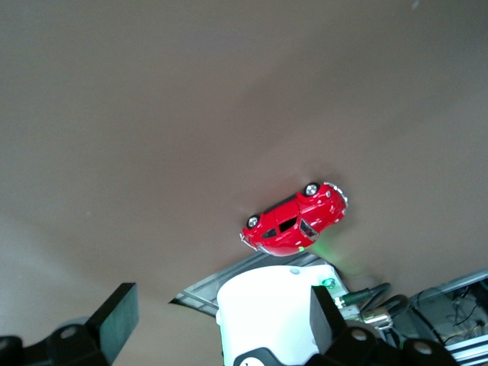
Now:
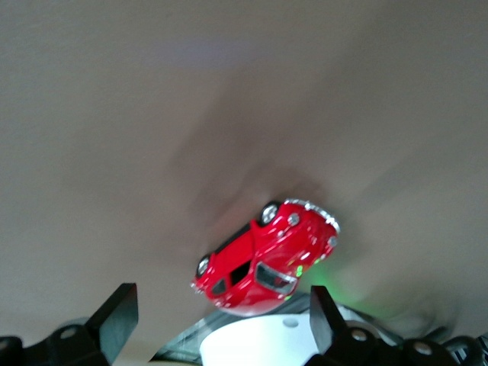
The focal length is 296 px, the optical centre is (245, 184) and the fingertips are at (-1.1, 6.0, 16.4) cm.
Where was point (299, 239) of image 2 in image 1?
[328, 207]
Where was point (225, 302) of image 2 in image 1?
[273, 243]
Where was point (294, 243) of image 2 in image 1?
[324, 209]
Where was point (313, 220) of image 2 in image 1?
[336, 197]
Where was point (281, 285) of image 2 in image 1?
[311, 235]
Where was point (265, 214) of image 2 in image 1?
[308, 189]
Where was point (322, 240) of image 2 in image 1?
[339, 210]
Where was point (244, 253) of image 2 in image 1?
[291, 212]
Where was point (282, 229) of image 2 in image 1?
[321, 199]
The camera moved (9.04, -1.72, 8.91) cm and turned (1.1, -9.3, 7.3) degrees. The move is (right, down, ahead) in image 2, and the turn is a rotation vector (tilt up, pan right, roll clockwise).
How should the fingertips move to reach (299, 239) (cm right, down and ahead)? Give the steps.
Match in image 1: (328, 207)
Lens distortion: small
With the camera's turn undone = (328, 207) rotated by (-1.1, 9.3, -7.3) degrees = (386, 200)
Shift in x = 386 - 299 = 87 px
Pixels from centre = 386 - 245 = 141 px
Depth = (focal length * move right - pixels from centre * move ahead) / shift = (296 * 9.04 - 141 * 8.91) / 87 = (2675.84 - 1256.31) / 87 = 1419.53 / 87 = 16.3 cm
Right of the camera = (x - centre x) * depth / focal length = (299 - 245) * 16.3 / 296 = 3.0 cm
Down from the camera = (y - centre y) * depth / focal length = (239 - 184) * 16.3 / 296 = 3.0 cm
Offset = (right, down, depth) - fingertips = (3.0, 3.0, 16.3) - (-1.1, 6.0, 16.4) = (4.1, -3.0, -0.1) cm
Between the fingers? no
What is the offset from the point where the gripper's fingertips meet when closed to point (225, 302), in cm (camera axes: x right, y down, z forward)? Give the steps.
Match in image 1: (273, 243)
Lens distortion: small
With the camera's turn undone = (273, 243) rotated by (-1.1, 9.3, -7.3) degrees = (331, 244)
Shift in x = 331 - 225 = 106 px
Pixels from centre = 331 - 245 = 86 px
Depth = (focal length * move right - pixels from centre * move ahead) / shift = (296 * 9.04 - 86 * 8.91) / 106 = (2675.84 - 766.26) / 106 = 1909.58 / 106 = 18.0 cm
Right of the camera = (x - centre x) * depth / focal length = (225 - 245) * 18.0 / 296 = -1.2 cm
Down from the camera = (y - centre y) * depth / focal length = (302 - 184) * 18.0 / 296 = 7.2 cm
Offset = (right, down, depth) - fingertips = (-1.2, 7.2, 18.0) - (-1.1, 6.0, 16.4) = (-0.1, 1.2, 1.6) cm
Between the fingers? maybe
